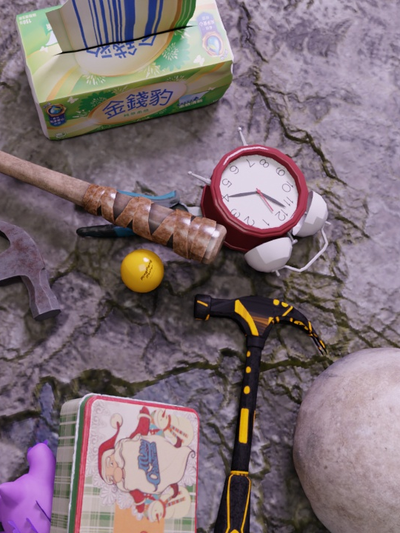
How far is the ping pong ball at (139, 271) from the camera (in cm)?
62.3
